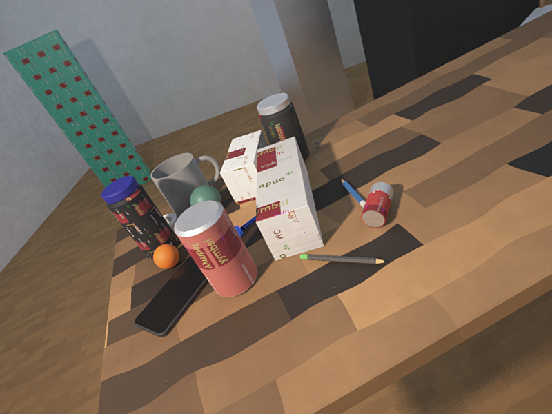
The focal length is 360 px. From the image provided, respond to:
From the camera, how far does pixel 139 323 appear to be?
1.616 feet

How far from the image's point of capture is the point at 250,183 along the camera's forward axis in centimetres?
63.3

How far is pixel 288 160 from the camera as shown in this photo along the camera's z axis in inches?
22.29

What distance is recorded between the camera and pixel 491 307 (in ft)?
1.137

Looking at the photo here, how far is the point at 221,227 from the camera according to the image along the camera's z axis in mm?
426

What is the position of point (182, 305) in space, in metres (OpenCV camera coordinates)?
(-0.129, 0.136, 0.490)

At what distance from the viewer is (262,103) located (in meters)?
0.659

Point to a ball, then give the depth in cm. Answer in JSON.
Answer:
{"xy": [166, 256], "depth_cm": 55.8}

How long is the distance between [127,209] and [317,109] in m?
2.018

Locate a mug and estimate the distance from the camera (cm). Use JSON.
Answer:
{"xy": [181, 180], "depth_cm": 65.6}

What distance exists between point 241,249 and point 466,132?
16.59 inches

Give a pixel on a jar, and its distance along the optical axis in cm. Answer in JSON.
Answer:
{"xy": [139, 214], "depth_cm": 56.0}

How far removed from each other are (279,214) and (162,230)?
0.781ft

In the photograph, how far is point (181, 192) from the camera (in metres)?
0.666

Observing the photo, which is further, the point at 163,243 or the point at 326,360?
the point at 163,243

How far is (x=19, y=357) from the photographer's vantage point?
1920 mm

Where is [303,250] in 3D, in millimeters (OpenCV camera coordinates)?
(39, 60, 496)

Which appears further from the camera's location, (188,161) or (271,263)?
(188,161)

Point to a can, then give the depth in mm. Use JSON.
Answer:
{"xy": [217, 248], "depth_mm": 429}

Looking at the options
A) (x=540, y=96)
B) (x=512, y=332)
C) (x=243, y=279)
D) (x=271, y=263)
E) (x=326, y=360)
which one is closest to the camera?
(x=326, y=360)

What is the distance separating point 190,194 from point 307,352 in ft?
1.303
